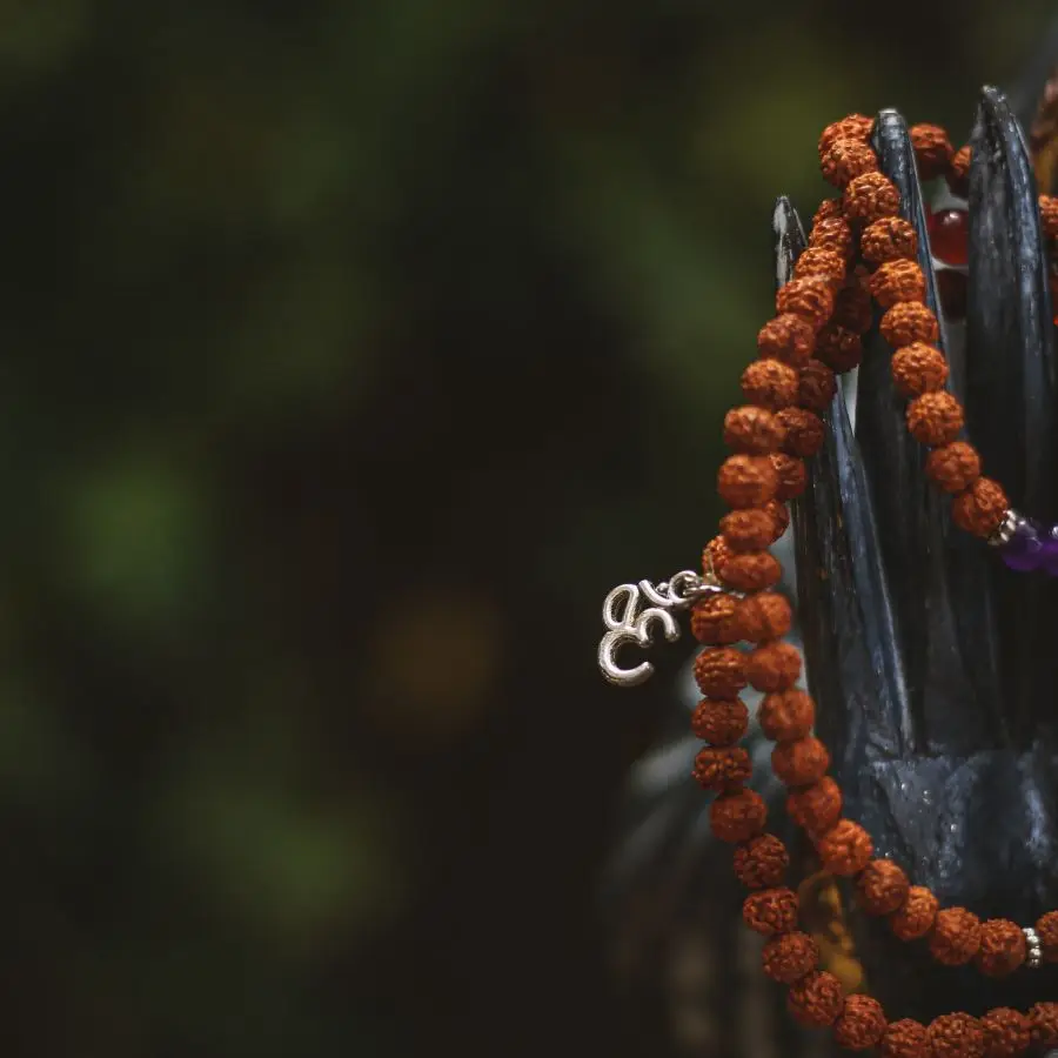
In real life, the silver om charm at (645, 620) is about 1.7 cm long.
The distance from the silver om charm at (645, 620) to the rudraksha bead at (754, 430) is 2.9 cm.
